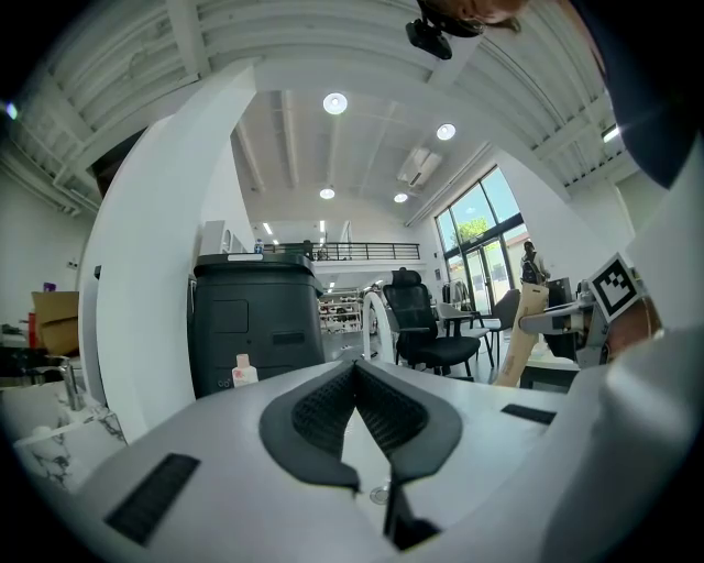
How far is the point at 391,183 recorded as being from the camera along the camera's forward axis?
5.572 meters

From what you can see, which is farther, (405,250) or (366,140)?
(405,250)

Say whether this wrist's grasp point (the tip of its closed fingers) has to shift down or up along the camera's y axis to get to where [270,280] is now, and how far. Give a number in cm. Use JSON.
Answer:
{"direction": "up", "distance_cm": 5.6}

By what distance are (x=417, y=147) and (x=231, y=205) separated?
15.368 feet

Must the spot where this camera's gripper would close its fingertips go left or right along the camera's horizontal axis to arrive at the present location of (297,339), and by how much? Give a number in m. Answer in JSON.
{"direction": "left", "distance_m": 0.214}

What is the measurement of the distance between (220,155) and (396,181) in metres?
5.621

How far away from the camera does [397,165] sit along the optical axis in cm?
483.3

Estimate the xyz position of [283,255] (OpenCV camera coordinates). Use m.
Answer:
(-0.254, -0.096, 0.579)

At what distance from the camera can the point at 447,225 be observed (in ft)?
18.157

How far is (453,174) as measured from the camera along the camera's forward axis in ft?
13.063

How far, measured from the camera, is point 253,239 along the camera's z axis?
3056 mm

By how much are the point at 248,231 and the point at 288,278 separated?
2750mm

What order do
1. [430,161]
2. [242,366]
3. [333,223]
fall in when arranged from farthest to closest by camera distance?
1. [333,223]
2. [430,161]
3. [242,366]

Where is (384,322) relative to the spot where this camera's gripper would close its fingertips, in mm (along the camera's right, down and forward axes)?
(40, 9, 134)

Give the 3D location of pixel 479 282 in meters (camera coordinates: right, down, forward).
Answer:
(4.002, 0.012, 4.528)

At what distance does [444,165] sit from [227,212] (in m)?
5.853

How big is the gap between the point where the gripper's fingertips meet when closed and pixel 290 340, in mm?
545

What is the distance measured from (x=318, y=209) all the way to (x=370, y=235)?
7.370 feet

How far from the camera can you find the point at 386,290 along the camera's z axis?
1.433 meters

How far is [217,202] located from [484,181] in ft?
21.122

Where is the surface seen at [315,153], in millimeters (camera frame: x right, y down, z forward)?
(-1202, -4134, 4499)

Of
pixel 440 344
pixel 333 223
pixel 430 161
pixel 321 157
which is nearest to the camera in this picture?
pixel 440 344

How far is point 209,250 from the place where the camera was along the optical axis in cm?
143.0

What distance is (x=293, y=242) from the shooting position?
6221mm

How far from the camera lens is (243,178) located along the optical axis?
4.590 meters

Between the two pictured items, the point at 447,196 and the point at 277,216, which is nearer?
the point at 447,196

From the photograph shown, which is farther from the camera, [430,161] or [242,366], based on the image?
[430,161]
